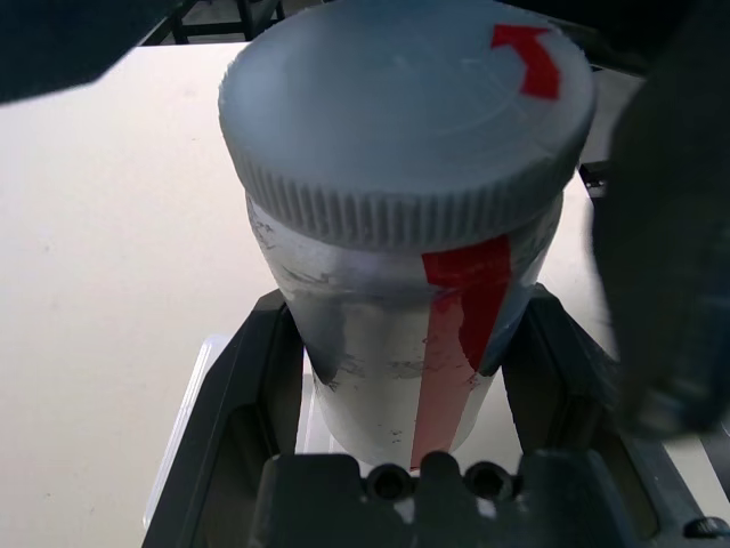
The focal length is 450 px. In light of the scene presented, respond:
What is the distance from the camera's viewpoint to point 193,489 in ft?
0.225

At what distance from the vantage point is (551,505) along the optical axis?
2.28 inches

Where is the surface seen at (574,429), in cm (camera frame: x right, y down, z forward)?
(3.8, 2.8, 8.2)

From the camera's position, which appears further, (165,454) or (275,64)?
(165,454)

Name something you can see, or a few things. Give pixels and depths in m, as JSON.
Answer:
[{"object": "bottle", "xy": [400, 331], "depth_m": 0.072}]

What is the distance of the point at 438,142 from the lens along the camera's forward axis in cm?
5.3

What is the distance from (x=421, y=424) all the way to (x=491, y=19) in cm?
8.0

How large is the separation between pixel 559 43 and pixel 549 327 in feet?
0.177

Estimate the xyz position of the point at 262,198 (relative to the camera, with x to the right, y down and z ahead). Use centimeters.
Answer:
(-1.4, -1.1, 6.0)

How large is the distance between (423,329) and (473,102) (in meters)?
0.034

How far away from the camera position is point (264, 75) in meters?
0.063

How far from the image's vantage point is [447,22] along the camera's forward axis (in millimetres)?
65

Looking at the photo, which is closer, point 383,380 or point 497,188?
point 497,188

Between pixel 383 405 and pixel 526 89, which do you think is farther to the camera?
pixel 383 405

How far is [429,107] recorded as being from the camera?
0.183 ft

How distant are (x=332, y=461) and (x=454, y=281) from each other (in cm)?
3.1

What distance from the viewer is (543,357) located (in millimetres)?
88

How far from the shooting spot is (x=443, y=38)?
63 mm
